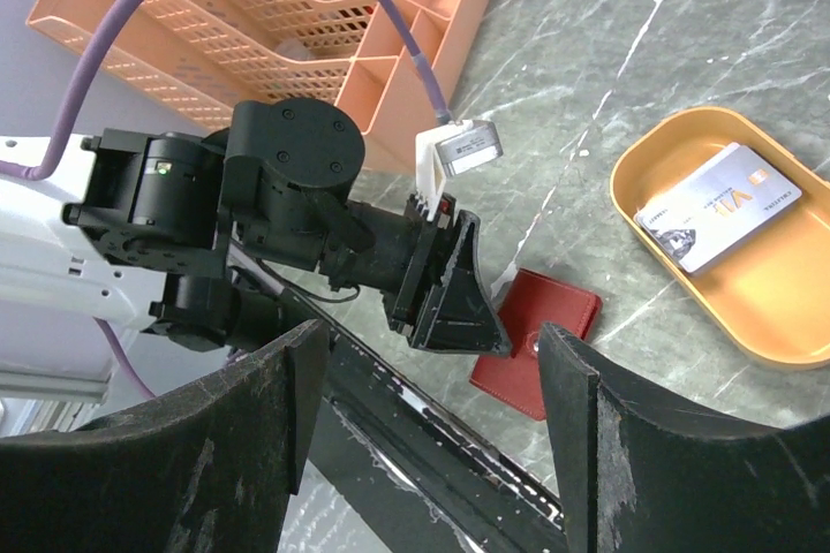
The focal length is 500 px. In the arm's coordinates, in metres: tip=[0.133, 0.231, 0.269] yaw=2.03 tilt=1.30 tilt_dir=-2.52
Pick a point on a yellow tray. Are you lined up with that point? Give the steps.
Yellow tray: pixel (810, 288)
Where the gripper would land, going straight down: (631, 418)
Offset right in the image ≈ 0.124 m
Offset up in the image ≈ 0.073 m
Image right, in the arm's axes = (cos(yaw), sin(yaw)) = (cos(2.03), sin(2.03)) = (-0.443, 0.896)
Image up, in the arm's axes = (-sin(yaw), cos(yaw)) = (-0.896, -0.443)
Move = offset right · image right + offset up · image up = 0.124 · (-0.443, 0.896) + 0.073 · (-0.896, -0.443) = (-0.120, 0.079) m
New position = tip + move = (0.133, 0.231) + (-0.120, 0.079) = (0.013, 0.310) m
Length of the move = √((-0.120)² + 0.079²) = 0.144 m
Lined up (within 0.02 m)? 0.144 ≥ 0.02, so no
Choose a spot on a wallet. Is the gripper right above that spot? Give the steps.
Wallet: pixel (545, 300)
Where the gripper would land, going straight down: (631, 418)
Offset right in the image ≈ -0.049 m
Offset up in the image ≈ 0.091 m
Image right, in the arm's axes = (cos(yaw), sin(yaw)) = (cos(2.03), sin(2.03)) = (-0.443, 0.896)
Image up, in the arm's axes = (-sin(yaw), cos(yaw)) = (-0.896, -0.443)
Move = offset right · image right + offset up · image up = -0.049 · (-0.443, 0.896) + 0.091 · (-0.896, -0.443) = (-0.060, -0.084) m
New position = tip + move = (0.133, 0.231) + (-0.060, -0.084) = (0.073, 0.147) m
Length of the move = √((-0.060)² + (-0.084)²) = 0.103 m
Lined up (within 0.02 m)? 0.103 ≥ 0.02, so no
